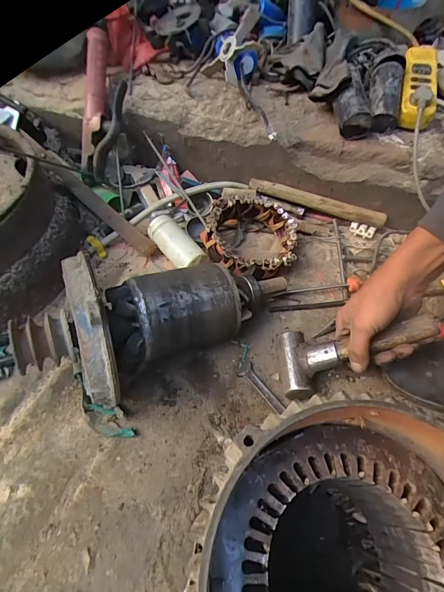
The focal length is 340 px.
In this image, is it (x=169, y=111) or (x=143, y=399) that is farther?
(x=169, y=111)

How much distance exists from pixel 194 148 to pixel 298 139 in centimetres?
21.0

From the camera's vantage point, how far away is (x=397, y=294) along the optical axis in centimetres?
39.5

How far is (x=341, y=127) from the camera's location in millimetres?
563

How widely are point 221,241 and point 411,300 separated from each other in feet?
0.95

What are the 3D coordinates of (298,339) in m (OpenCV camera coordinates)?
(0.109, 0.062, 0.479)

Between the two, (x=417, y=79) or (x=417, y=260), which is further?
(x=417, y=79)

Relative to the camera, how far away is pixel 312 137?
603 millimetres

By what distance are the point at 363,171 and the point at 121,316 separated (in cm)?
48.2

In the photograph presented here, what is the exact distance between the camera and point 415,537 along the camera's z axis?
0.25 metres

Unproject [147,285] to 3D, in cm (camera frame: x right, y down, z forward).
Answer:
(-9.2, -1.3, 41.9)

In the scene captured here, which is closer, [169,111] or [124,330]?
[124,330]

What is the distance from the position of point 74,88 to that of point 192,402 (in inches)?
28.87

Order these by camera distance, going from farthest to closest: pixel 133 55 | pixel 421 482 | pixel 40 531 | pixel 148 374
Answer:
pixel 133 55 > pixel 148 374 > pixel 40 531 > pixel 421 482

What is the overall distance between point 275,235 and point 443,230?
12.71 inches

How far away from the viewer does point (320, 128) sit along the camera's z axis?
0.61 m

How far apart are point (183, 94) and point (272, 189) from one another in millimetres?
266

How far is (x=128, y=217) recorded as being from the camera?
0.68 meters

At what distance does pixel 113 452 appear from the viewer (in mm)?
430

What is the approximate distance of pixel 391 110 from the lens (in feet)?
1.84

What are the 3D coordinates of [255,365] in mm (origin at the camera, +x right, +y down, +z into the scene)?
(49, 102, 499)

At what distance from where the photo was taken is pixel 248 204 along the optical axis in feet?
2.03

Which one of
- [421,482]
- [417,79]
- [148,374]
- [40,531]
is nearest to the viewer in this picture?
[421,482]
